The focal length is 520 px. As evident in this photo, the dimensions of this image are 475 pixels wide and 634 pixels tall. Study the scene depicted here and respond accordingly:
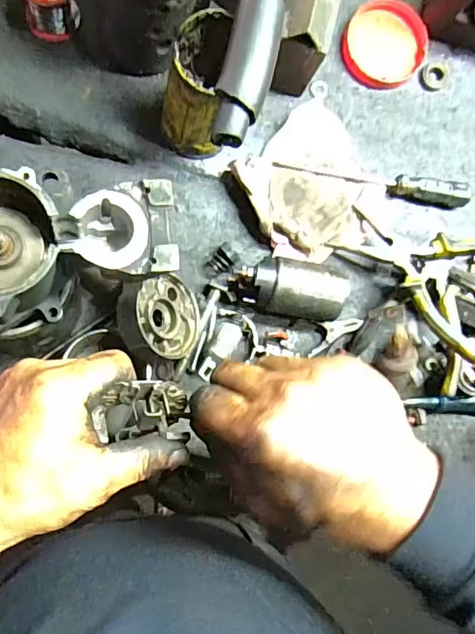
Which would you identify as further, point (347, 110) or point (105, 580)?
point (347, 110)

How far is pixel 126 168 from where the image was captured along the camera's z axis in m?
0.535

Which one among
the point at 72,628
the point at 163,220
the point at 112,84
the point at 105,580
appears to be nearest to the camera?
the point at 72,628

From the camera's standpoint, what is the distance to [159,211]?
0.363 m

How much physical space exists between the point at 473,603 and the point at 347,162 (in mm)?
439

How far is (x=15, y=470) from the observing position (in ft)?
0.782

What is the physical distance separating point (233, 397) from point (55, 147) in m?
0.372

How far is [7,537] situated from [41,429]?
0.190 ft

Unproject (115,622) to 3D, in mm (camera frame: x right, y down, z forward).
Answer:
(-60, 151, 237)

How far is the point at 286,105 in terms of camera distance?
0.577 metres

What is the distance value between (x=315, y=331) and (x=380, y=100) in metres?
0.261

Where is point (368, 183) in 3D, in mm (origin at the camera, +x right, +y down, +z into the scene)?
(135, -137, 580)

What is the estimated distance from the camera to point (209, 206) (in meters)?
0.547

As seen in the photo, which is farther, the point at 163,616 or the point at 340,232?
the point at 340,232

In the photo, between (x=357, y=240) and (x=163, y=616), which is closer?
(x=163, y=616)

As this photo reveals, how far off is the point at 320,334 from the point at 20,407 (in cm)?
36.6

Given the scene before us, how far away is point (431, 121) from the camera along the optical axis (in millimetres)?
611

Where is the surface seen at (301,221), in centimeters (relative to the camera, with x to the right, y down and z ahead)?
(6.2, -9.4, 53.9)

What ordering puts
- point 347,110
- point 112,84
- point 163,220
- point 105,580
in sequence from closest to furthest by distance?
point 105,580 → point 163,220 → point 112,84 → point 347,110

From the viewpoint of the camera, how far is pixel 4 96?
20.21 inches

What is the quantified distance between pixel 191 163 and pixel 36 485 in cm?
39.1

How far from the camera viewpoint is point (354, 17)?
58.8cm

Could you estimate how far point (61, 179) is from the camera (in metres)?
0.402
